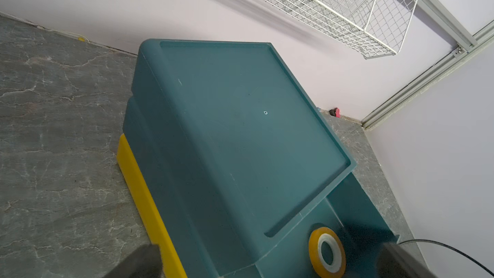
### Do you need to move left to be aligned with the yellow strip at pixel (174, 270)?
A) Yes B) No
A)

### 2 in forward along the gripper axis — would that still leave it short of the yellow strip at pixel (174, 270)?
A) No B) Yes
B)

